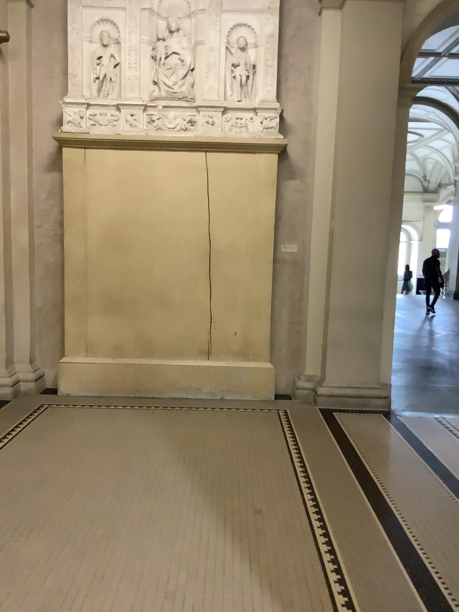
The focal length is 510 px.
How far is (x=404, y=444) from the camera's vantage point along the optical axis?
13.5 feet

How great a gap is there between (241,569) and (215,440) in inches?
64.7

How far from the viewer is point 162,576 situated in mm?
2438

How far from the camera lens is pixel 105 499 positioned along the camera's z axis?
10.2 ft

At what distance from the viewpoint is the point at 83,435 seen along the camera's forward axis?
413 centimetres

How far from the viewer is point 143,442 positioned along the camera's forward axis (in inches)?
158

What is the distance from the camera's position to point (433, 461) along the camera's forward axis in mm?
3775

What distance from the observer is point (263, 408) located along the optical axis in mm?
4930

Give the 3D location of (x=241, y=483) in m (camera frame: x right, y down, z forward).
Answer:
(0.09, 1.23, 3.40)

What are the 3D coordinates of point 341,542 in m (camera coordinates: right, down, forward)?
(0.61, 1.31, 2.73)

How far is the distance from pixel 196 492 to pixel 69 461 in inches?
39.7

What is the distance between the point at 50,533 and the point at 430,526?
214 cm

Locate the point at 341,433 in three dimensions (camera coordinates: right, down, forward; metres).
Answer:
(0.97, 1.14, 4.35)

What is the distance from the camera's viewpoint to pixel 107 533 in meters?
2.77

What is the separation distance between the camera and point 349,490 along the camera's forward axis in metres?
3.32
